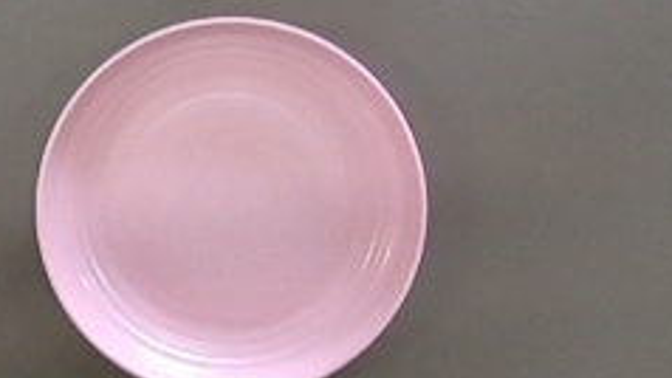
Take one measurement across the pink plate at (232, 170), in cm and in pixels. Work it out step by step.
True size ≈ 19.5 cm
Edges: (38, 208), (424, 208)
Size in pixels = 424 - 38 = 386 px
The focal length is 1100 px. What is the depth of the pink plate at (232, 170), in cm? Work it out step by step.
Distance from the camera = focal length × true size / size in pixels = 1100 × 19.5 / 386 = 55.6 cm
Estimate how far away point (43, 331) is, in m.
0.59
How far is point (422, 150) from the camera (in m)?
0.57
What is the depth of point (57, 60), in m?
0.57
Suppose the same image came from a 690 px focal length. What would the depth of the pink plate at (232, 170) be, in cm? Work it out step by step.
Distance from the camera = focal length × true size / size in pixels = 690 × 19.5 / 386 = 34.9 cm
